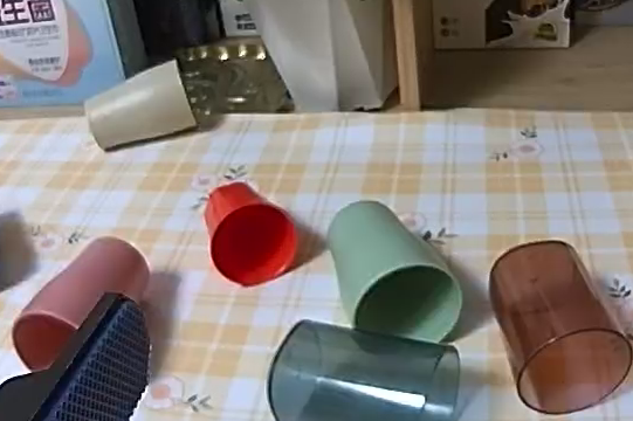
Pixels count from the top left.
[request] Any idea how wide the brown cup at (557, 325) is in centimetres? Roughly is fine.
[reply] 6
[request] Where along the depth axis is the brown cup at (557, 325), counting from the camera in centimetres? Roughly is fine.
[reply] 37
